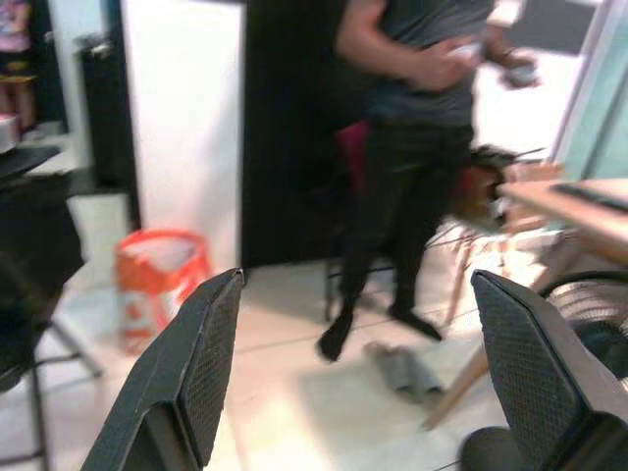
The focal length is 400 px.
### Who is nearer to the camera, the person @ (412, 147) or the spot at (548, 334)? Format: JSON
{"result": "spot at (548, 334)"}

### Find the depth of the spot at (466, 456). Measure in inches. No need to be exact. Format: JSON
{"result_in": 37}

### I want to know how far the spot at (405, 53) is from the camera. Measure in inches. No need to be exact. Format: JSON
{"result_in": 35}

### How far back from the lens is the spot at (302, 393) in inches? No need to be exact. Format: JSON
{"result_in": 42}

### what depth is the spot at (599, 199) at
Measure in inches. No need to be exact. Format: JSON
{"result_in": 31}

### Report the point-to-point distance between the person @ (412, 147) and the spot at (472, 379). Measure in inches. No need to be exact. Format: JSON
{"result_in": 23}

